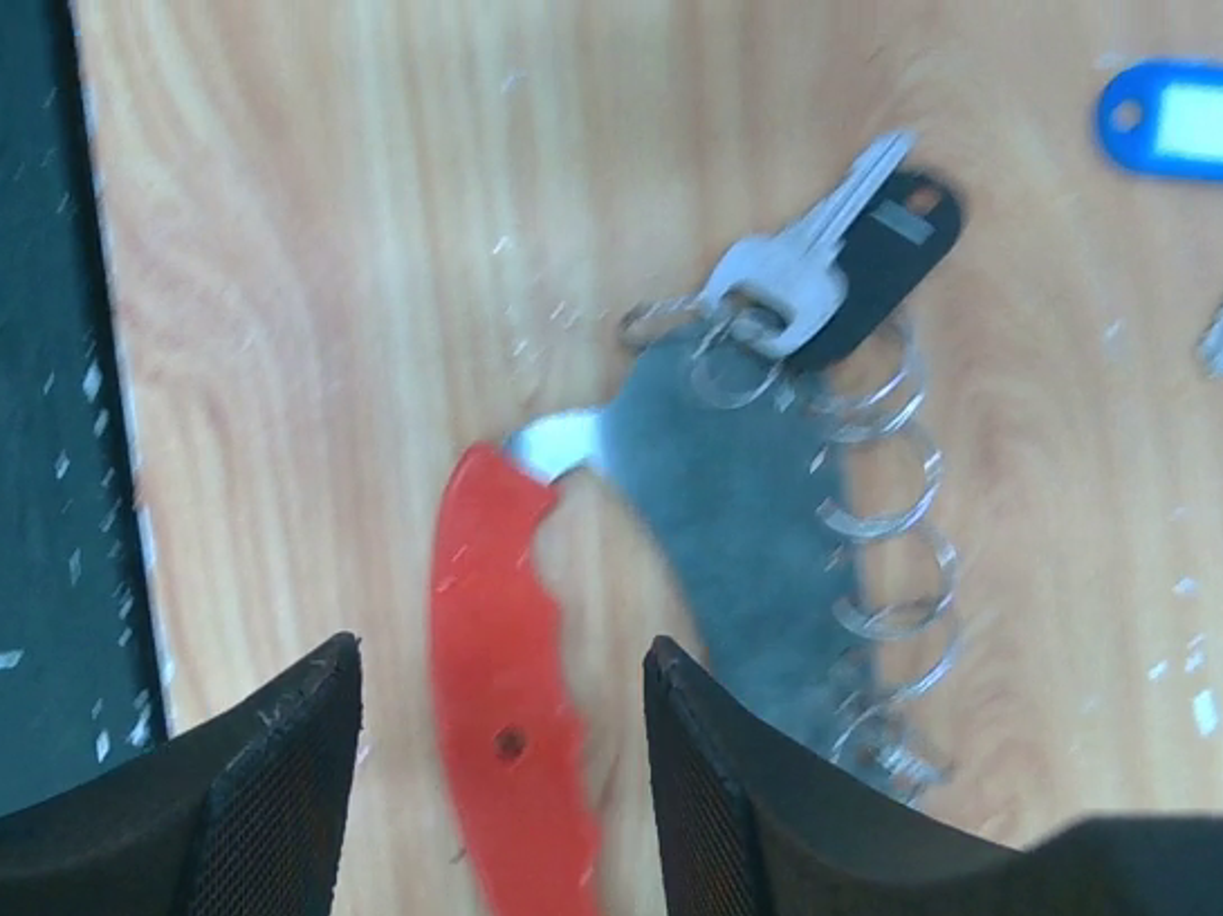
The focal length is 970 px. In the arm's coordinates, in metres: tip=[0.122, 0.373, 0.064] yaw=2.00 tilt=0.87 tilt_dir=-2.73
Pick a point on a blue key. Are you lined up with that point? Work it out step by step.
Blue key: at (1210, 122)
Where the gripper would land if lowered vertically: (504, 630)
Offset right in the picture ≈ 0.137 m
Offset up in the picture ≈ 0.101 m
Picture right, in the arm's axes = (cos(yaw), sin(yaw)) = (cos(2.00), sin(2.00)) = (-0.416, 0.909)
Picture up, in the arm's axes = (-sin(yaw), cos(yaw)) = (-0.909, -0.416)
Move = offset right × picture right + offset up × picture up = 0.137 × (-0.416, 0.909) + 0.101 × (-0.909, -0.416) = (-0.149, 0.083) m
Goal = tip + move = (0.122, 0.373) + (-0.149, 0.083) = (-0.027, 0.456) m
Distance to move = √((-0.149)² + 0.083²) = 0.171 m
Lined up (within 0.02 m)? 0.171 ≥ 0.02, so no
